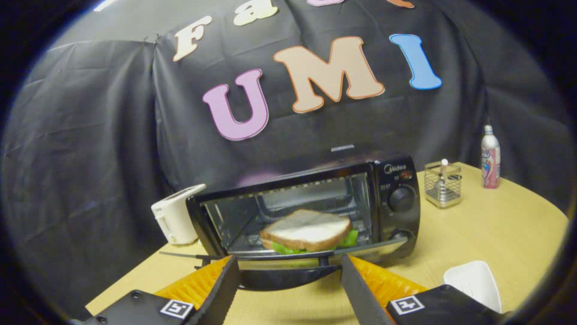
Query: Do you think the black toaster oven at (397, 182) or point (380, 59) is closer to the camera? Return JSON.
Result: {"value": "black toaster oven at (397, 182)"}
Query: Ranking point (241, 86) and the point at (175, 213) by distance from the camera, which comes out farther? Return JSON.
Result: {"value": "point (241, 86)"}
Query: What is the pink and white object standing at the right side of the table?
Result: A bottle or can
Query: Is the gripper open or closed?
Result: The gripper is open.
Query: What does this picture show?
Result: A gripper with two fingers faces a small black oven holding a sandwich on a light wooden table, with colourful letters on a black curtain behind it.
